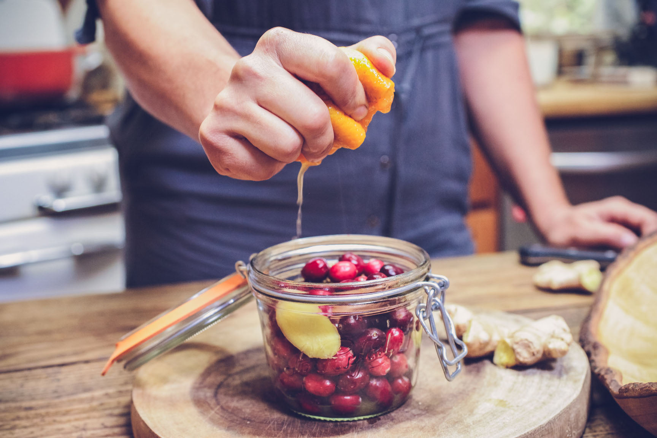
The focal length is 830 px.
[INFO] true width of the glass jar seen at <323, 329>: 10 centimeters
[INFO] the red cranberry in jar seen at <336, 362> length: 2 centimeters
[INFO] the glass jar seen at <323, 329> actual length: 18 centimeters
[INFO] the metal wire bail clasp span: 6 centimeters
